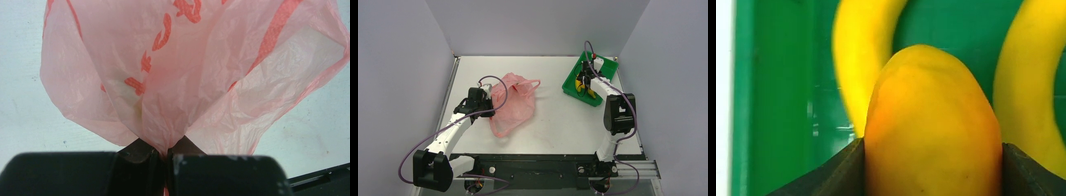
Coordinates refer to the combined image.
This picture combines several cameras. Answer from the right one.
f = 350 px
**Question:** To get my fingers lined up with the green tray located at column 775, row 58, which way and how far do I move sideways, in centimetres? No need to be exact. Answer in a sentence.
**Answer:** It's 9 centimetres to the left.

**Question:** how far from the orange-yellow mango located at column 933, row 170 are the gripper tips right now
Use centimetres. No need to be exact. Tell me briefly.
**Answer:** About 4 centimetres.

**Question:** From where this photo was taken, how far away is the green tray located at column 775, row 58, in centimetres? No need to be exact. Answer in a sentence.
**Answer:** It's roughly 20 centimetres from the lens.

